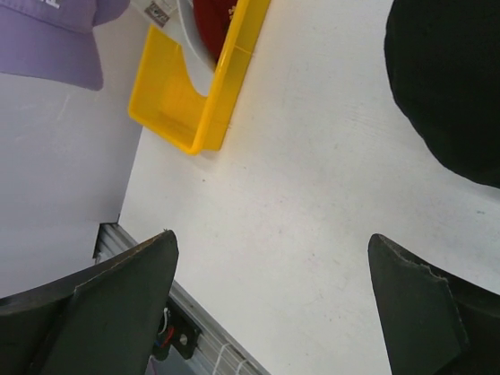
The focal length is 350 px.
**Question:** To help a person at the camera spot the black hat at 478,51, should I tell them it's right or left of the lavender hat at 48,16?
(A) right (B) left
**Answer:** A

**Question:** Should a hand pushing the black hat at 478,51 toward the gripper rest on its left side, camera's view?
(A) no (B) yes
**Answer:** A

